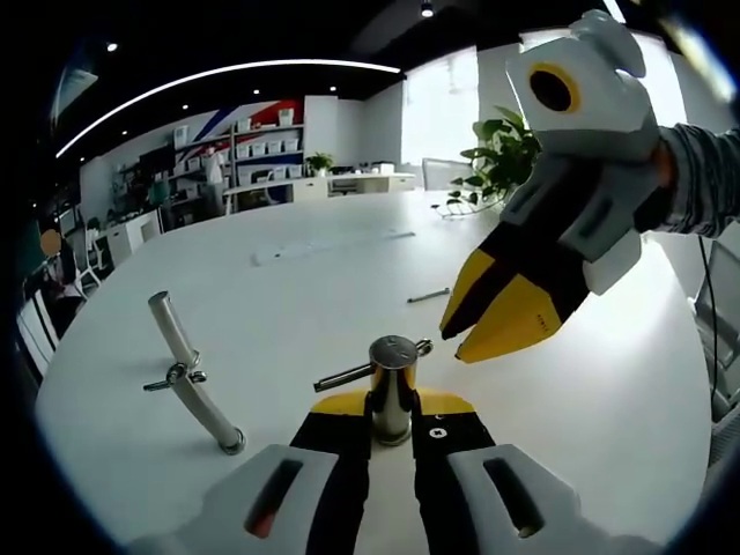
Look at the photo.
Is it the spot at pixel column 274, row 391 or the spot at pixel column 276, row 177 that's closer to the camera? The spot at pixel column 274, row 391
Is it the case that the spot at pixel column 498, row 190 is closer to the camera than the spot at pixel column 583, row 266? No
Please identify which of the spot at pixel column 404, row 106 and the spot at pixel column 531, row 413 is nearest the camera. The spot at pixel column 531, row 413
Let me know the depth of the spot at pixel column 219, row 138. About 346.5 cm
